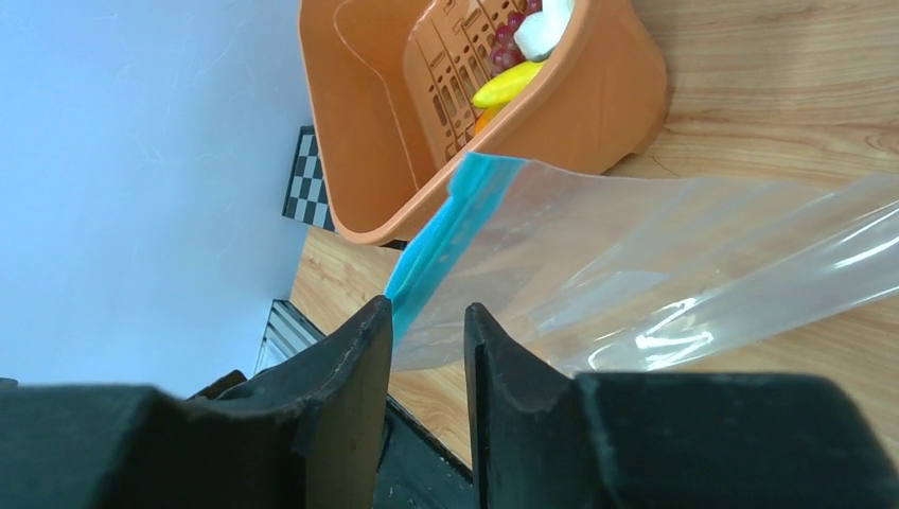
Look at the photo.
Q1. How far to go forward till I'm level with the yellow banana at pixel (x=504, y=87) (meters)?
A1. 0.289 m or so.

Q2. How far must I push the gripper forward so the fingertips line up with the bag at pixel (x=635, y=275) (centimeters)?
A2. Around 12.0 cm to go.

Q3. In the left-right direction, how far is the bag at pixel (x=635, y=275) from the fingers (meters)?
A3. Approximately 0.146 m right.

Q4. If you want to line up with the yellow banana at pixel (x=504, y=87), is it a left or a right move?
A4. Right, judging by the image.

